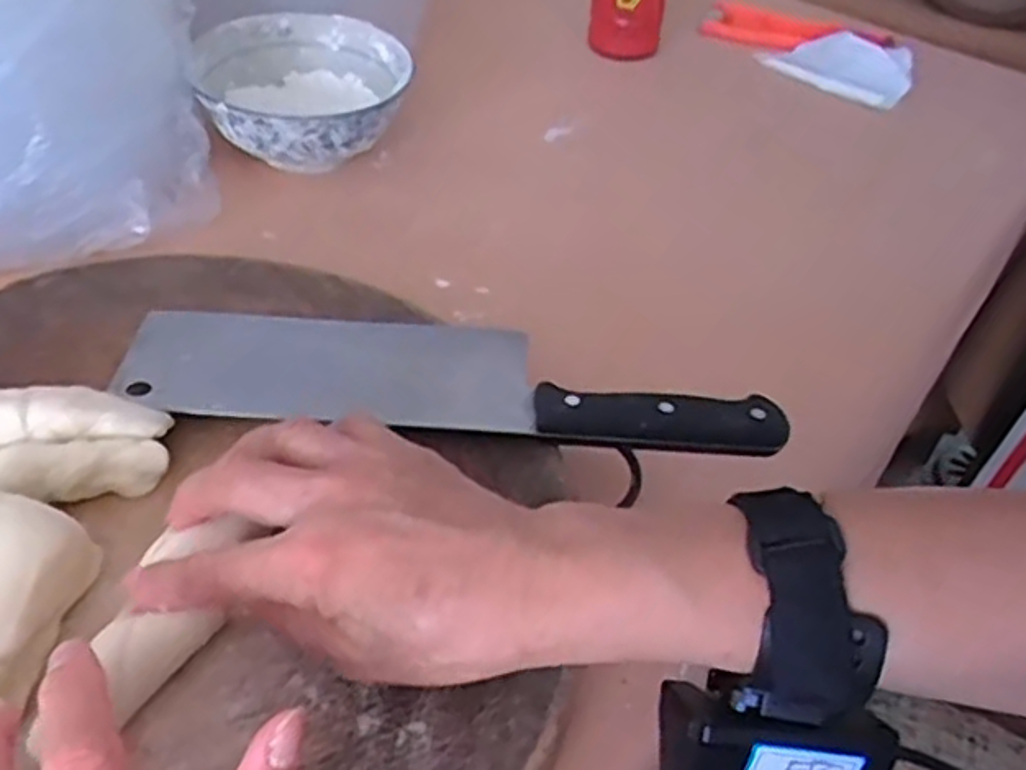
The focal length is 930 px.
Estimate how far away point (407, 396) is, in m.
0.418
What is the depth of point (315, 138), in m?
0.596
